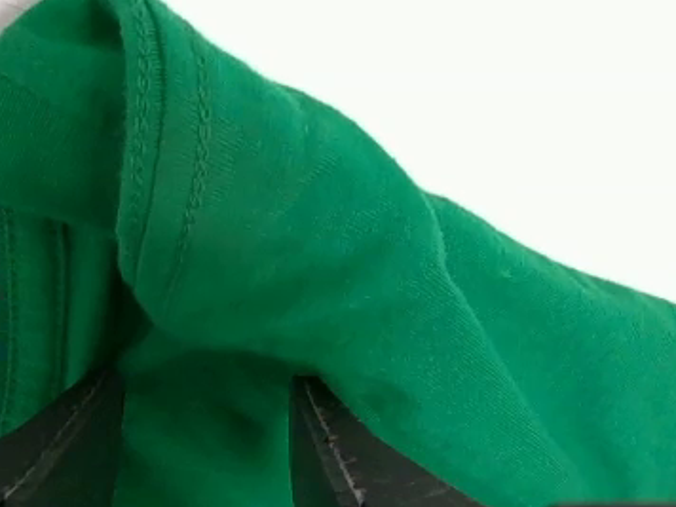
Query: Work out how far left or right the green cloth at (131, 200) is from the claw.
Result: Left by 1.1 cm.
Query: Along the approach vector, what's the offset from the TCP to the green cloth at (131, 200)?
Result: 1.0 cm.
